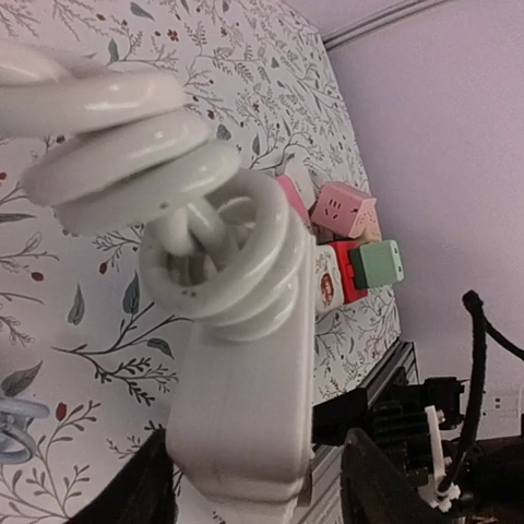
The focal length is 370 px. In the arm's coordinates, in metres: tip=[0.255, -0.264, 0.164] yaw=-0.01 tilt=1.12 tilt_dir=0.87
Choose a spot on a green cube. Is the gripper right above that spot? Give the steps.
Green cube: at (376, 261)
Going straight down, the gripper lands at: (40, 397)
Offset right in the image: about 0.249 m
Offset up in the image: about 0.130 m
Image right, in the arm's axes = (cos(yaw), sin(yaw)) = (cos(-0.01), sin(-0.01)) = (1.000, -0.010)
Image up, in the arm's axes = (-sin(yaw), cos(yaw)) = (0.010, 1.000)
Move = offset right * image right + offset up * image up = 0.249 * (1.000, -0.010) + 0.130 * (0.010, 1.000) = (0.250, 0.128) m
Target = tip + move = (0.255, -0.264) + (0.250, 0.128) = (0.505, -0.136) m
Length of the move = sqrt(0.250^2 + 0.128^2) = 0.281 m
Lined up (within 0.02 m)? 0.281 >= 0.02, so no
